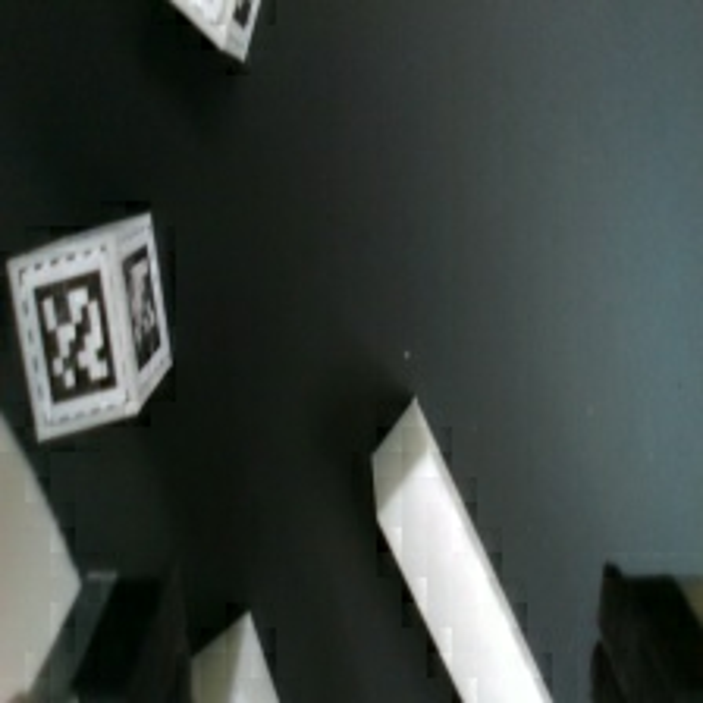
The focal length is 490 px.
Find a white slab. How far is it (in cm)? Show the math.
Pixel: (425, 522)
Edges: (409, 583), (480, 551)
Size in pixels = √((480 - 409)² + (583 - 551)²) = 78 px
Actual size ≈ 2.3 cm
Distance from the camera = focal length · actual size / size in pixels = 490 · 2.3 / 78 = 14.4 cm
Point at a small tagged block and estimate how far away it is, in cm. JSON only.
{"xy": [89, 305], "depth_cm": 14.3}
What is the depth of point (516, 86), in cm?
16.6
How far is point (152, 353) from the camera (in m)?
0.162
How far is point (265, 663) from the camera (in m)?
0.192
